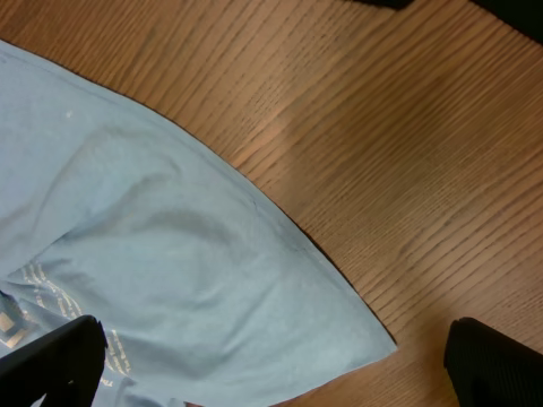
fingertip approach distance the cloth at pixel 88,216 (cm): 25.0
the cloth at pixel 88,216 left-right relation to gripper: left
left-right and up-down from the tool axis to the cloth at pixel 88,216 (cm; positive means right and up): (-18.6, -9.2)
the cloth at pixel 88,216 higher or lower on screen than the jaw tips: higher
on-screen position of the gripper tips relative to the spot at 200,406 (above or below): above
